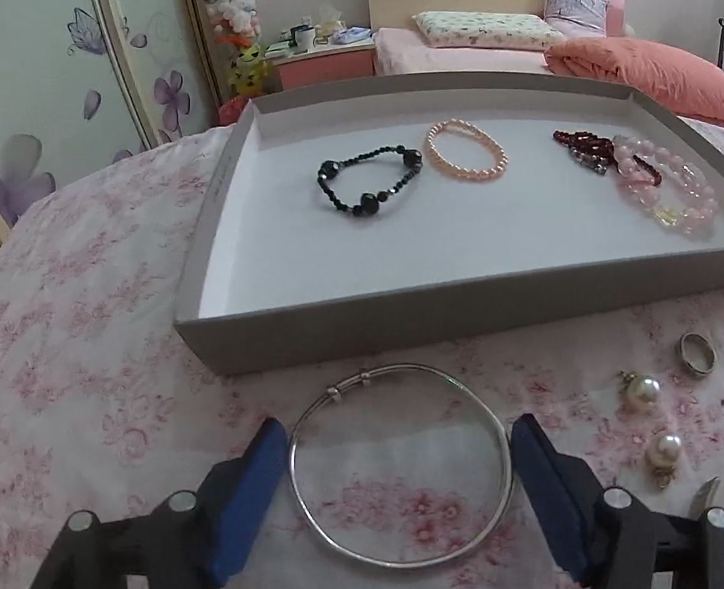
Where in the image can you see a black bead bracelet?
[369, 177]

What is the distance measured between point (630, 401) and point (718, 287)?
0.10 m

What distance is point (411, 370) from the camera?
0.435 feet

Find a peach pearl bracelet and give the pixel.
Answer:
[466, 152]

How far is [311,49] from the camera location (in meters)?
1.49

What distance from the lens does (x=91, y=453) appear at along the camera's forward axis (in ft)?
0.40

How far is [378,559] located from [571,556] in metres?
0.06

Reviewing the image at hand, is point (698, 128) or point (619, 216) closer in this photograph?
point (619, 216)

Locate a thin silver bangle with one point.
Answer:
[400, 466]

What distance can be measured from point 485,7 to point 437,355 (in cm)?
212.4

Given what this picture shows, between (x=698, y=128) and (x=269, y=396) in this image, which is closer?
(x=269, y=396)

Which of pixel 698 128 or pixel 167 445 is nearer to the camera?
pixel 167 445

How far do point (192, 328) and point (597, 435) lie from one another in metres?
0.14

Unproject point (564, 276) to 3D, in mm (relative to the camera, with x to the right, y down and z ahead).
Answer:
(65, -7, 112)

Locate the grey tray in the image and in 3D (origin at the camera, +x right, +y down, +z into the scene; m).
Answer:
[340,333], at (-0.007, 0.012, 0.124)

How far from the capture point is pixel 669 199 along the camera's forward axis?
18.1 centimetres

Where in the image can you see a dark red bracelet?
(584, 151)

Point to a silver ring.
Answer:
[698, 355]

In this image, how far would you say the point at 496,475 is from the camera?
0.10 m

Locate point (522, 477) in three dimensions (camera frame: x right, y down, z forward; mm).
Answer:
(45, 51, 93)

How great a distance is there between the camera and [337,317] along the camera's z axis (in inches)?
4.60

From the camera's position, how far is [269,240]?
186 mm

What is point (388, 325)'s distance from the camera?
12.3 centimetres
